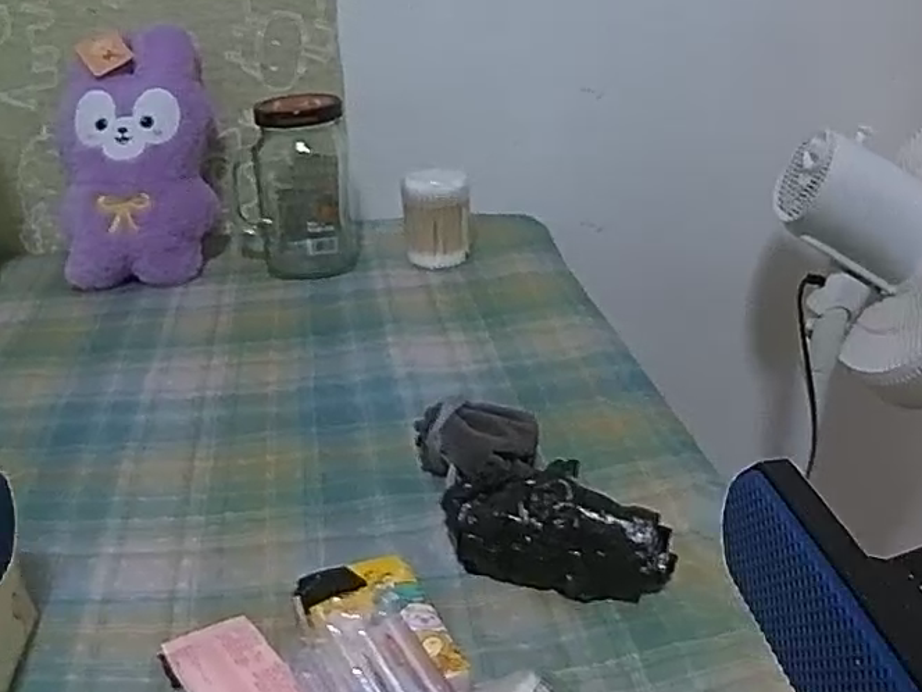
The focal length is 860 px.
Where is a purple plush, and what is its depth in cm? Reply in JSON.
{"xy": [135, 163], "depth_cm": 68.2}
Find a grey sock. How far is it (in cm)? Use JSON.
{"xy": [482, 434], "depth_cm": 41.0}
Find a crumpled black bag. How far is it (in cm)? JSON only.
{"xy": [553, 531], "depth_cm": 34.2}
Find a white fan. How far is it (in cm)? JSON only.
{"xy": [915, 250], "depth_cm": 64.7}
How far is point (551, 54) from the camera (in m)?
0.779
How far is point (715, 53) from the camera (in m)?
0.788
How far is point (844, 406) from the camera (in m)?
0.952
